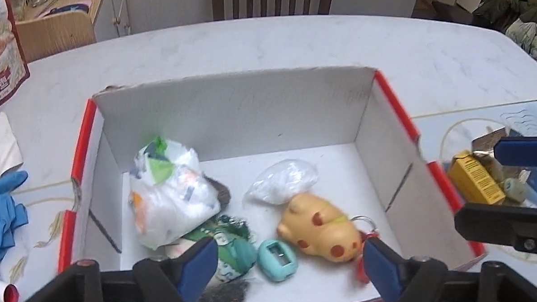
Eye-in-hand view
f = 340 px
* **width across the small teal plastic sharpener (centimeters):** 3.1
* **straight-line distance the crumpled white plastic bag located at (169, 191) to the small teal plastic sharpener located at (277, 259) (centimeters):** 10.3
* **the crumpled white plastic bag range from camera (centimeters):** 24.1
